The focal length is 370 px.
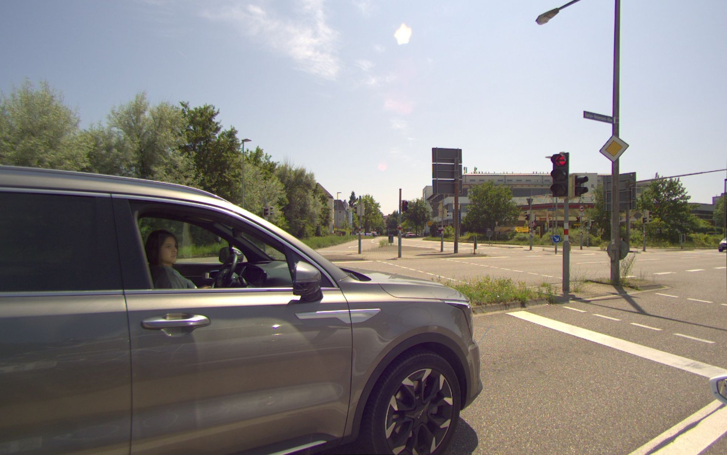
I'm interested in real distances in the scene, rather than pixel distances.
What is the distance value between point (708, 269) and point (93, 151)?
97.2ft

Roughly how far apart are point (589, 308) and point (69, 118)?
22.7 m

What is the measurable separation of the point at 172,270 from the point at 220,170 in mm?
26568

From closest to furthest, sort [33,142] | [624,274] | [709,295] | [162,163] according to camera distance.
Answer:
1. [709,295]
2. [624,274]
3. [33,142]
4. [162,163]

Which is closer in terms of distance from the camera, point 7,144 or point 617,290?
point 617,290

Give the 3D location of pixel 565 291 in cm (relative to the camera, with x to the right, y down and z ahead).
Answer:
(491, 143, 919)

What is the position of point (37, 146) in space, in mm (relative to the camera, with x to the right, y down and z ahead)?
(-14557, -3561, 16514)

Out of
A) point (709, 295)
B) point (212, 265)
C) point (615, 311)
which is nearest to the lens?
point (212, 265)

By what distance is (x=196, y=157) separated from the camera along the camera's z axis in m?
25.3

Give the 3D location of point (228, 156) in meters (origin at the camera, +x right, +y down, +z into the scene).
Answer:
(-10.54, -5.42, 28.51)

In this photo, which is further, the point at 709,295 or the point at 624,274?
the point at 624,274

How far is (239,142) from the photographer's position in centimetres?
2890

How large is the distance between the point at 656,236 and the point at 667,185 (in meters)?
8.53

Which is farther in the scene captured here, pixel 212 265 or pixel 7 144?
pixel 7 144

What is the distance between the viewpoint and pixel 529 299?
25.8ft

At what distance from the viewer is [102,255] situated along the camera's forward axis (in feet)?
5.41

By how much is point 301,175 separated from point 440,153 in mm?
22715

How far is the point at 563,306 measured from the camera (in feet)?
24.4

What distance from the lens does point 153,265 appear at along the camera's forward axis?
2.64 m

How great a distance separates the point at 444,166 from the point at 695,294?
16925 millimetres

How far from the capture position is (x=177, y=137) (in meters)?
23.7

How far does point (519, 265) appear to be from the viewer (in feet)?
50.1

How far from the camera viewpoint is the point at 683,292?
30.7ft
